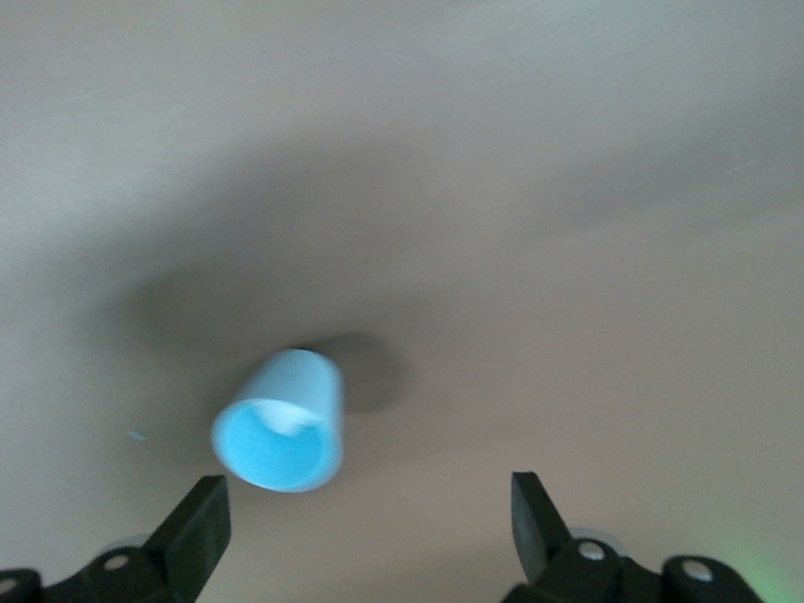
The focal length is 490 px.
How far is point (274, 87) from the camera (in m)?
0.298
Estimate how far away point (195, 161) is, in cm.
31.7
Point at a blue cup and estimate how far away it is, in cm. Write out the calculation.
Pixel: (278, 436)
Opposite edges: (277, 354), (277, 490)
Size in the image = 490 - 354 = 136 px
True size ≈ 9.5 cm
Depth = focal length * true size / size in the image = 490 * 9.5 / 136 = 34.2 cm
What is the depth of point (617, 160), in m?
0.312
